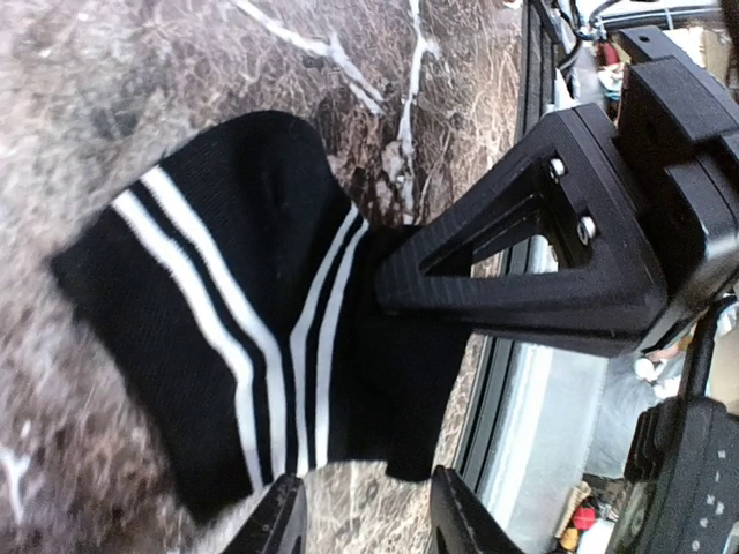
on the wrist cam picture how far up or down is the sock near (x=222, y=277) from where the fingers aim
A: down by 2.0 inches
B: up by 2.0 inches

B

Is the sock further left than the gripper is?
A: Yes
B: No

A

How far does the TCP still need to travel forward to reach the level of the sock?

0.7 inches

